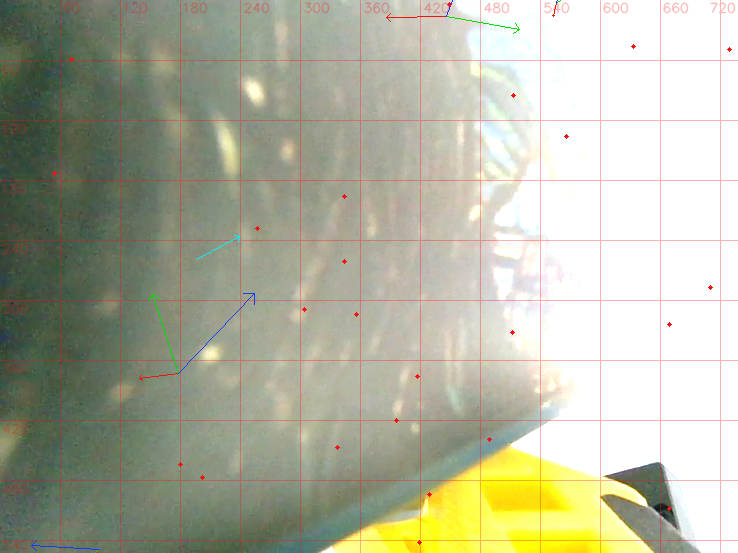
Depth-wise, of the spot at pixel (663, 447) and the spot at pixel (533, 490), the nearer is the spot at pixel (533, 490).
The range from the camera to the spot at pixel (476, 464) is 0.069 m.
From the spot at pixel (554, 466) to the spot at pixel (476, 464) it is 0.013 m.
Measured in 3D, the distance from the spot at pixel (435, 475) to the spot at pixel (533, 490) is 0.017 m.
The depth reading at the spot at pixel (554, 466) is 0.071 m.
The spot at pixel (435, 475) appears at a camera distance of 0.063 m.
